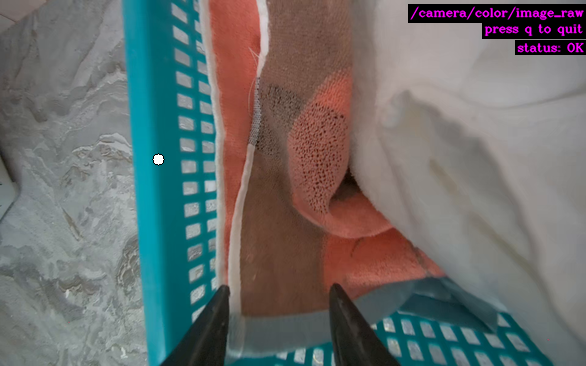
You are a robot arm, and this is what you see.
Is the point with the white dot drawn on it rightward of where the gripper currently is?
no

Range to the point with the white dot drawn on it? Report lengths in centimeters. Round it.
~9 cm

